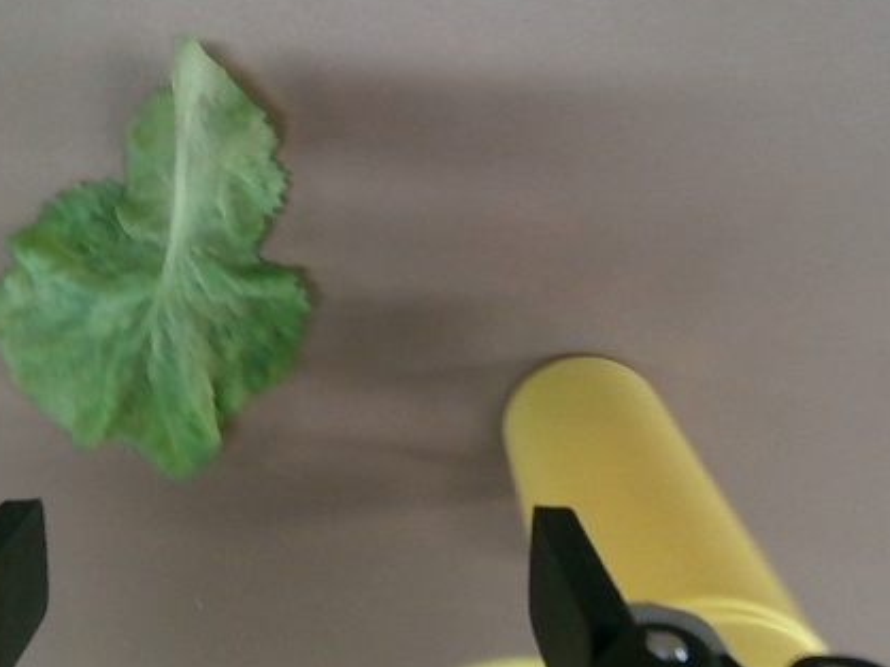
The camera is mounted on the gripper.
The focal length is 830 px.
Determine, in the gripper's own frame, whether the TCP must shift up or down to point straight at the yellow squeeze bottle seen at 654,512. Go down.
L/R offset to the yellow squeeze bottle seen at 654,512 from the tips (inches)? Around 3.6 inches to the right.
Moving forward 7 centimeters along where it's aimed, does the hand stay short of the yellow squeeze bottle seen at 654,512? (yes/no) No
